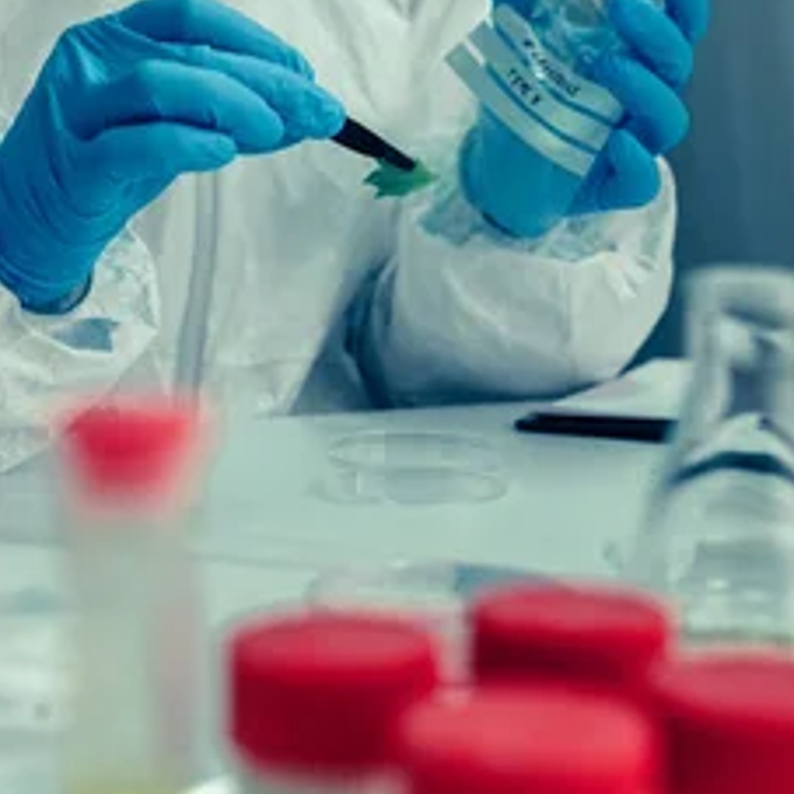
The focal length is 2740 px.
What's the as-the-crow-flies distance from the blue latex glove at 134,134 to the erlenmeyer flask at 750,484? (in mm) No need to be exact. Answer in a sentence. Answer: A string stretched from the blue latex glove at 134,134 to the erlenmeyer flask at 750,484 would measure 363 millimeters.
